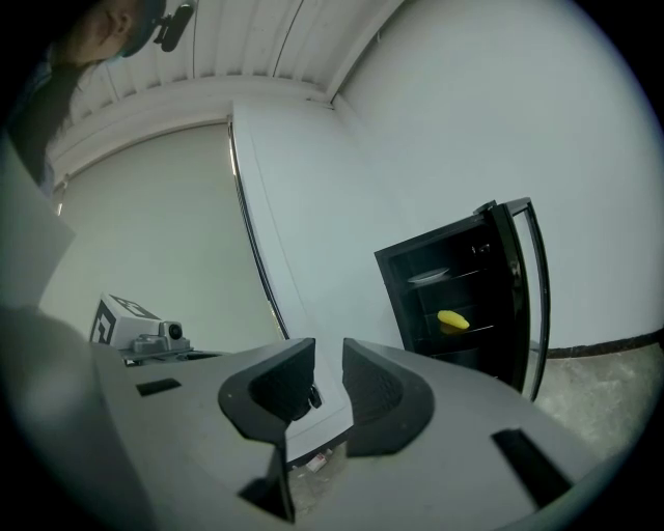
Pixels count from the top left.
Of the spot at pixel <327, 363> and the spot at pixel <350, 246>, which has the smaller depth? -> the spot at pixel <327, 363>
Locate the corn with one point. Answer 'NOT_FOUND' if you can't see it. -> <451, 320>
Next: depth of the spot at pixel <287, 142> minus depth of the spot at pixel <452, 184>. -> 14.6cm
